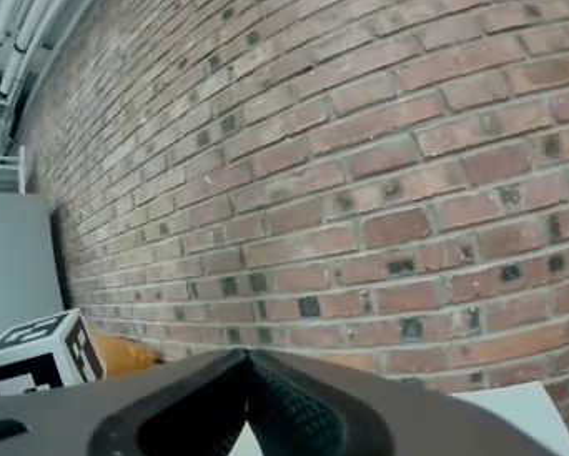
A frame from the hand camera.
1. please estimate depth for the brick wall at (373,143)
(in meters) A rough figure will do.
It's roughly 0.41 m from the lens.
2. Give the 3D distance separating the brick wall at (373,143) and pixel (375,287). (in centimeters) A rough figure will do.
approx 24 cm
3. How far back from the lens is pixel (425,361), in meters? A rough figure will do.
Depth: 0.39 m.
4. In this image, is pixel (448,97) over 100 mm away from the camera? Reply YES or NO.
YES
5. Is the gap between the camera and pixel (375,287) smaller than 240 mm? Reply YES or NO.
NO
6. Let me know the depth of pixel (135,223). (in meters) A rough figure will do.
0.68 m or so.
